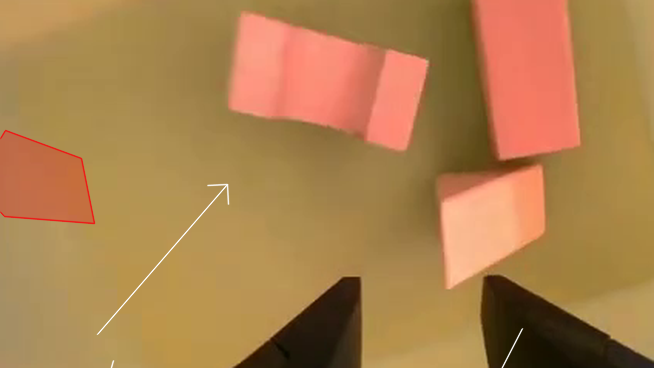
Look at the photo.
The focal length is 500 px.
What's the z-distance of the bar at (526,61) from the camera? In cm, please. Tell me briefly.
16.7 cm or so.
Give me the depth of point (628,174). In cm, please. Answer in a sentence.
It's 18.6 cm away.
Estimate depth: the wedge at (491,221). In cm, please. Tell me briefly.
16.9 cm from the camera.
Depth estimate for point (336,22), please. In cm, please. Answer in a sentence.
It's about 19.1 cm away.
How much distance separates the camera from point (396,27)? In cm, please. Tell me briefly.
Around 18.9 cm.
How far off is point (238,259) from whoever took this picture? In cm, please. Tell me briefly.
Roughly 22.0 cm from the viewpoint.
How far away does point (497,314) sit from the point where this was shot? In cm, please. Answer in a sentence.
Point (497,314) sits about 9.1 cm away.
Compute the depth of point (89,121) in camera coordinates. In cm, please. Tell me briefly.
Roughly 21.5 cm from the viewpoint.
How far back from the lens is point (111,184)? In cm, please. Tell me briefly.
Approximately 22.0 cm.
